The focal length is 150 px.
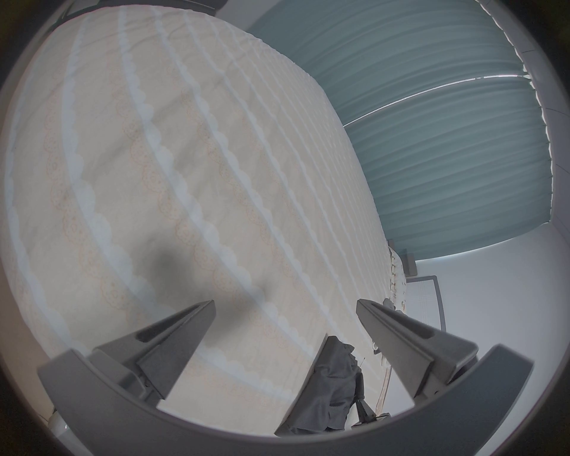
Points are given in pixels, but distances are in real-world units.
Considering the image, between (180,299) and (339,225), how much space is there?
360mm

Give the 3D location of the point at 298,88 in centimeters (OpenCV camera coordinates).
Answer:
(4.9, -50.4, 44.0)

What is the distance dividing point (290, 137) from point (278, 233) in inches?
8.37

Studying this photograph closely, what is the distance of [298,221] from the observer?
24.7 centimetres

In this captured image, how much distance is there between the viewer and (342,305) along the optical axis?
313 mm

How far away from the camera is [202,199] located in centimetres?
13.8

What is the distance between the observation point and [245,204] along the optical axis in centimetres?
17.7

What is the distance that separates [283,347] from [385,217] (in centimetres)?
171.9

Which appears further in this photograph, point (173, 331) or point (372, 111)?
point (372, 111)

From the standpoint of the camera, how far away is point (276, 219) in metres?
0.212

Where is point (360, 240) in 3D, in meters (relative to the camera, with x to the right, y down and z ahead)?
(0.274, 0.045, 0.522)

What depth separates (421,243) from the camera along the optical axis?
1396 mm

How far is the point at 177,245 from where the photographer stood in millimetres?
114

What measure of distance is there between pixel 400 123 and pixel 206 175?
1594 millimetres

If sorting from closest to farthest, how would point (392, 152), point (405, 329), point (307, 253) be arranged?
point (405, 329), point (307, 253), point (392, 152)

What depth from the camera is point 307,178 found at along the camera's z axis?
0.999ft

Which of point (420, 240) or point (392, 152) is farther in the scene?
point (420, 240)

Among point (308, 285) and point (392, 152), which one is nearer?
point (308, 285)

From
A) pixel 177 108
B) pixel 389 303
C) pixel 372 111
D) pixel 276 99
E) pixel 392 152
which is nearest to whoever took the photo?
pixel 177 108

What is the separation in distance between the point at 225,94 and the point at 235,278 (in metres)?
0.257

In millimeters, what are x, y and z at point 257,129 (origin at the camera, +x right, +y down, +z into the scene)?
(-43, -157, 218)

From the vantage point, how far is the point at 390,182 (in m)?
1.276

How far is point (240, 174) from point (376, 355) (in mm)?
878
